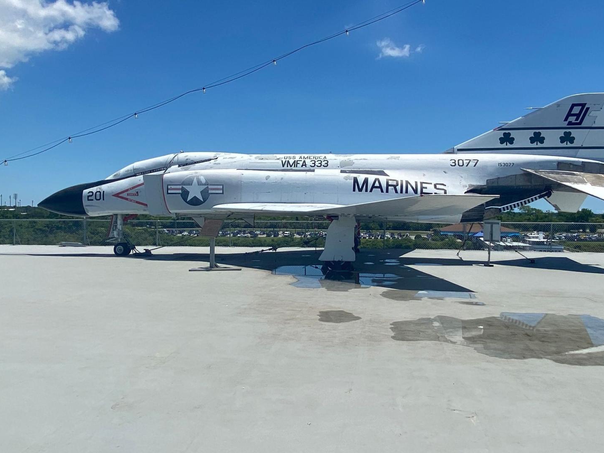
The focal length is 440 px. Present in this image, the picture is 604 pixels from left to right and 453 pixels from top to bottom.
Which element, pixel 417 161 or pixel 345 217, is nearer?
pixel 345 217

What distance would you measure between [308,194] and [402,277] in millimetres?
4264

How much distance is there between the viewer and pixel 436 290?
893 centimetres

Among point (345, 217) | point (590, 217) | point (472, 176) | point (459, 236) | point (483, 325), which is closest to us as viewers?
point (483, 325)

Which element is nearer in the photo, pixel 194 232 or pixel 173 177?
pixel 173 177

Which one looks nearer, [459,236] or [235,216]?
[235,216]

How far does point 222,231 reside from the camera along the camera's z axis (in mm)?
20865

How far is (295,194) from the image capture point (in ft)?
44.7

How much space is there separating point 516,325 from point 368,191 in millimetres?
7663

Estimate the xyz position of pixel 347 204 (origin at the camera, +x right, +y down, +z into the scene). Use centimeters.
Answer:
(139, -65, 1328)

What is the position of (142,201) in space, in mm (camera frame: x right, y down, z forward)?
(-5285, -835, 15284)

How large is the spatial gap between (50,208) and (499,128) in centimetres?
1582

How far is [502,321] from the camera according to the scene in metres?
6.31

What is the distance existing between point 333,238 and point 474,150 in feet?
21.2

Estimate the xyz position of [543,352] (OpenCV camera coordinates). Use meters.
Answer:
(2.81, 1.47, 4.90)

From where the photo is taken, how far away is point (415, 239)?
63.7 feet

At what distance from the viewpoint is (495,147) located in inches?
556

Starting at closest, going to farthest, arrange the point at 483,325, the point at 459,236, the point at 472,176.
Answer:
the point at 483,325 < the point at 472,176 < the point at 459,236

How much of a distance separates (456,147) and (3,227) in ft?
70.1

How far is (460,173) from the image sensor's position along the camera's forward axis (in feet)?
45.0

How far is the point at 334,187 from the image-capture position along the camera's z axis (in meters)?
13.5

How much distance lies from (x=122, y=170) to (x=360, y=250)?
944 cm

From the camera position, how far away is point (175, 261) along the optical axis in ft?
48.1
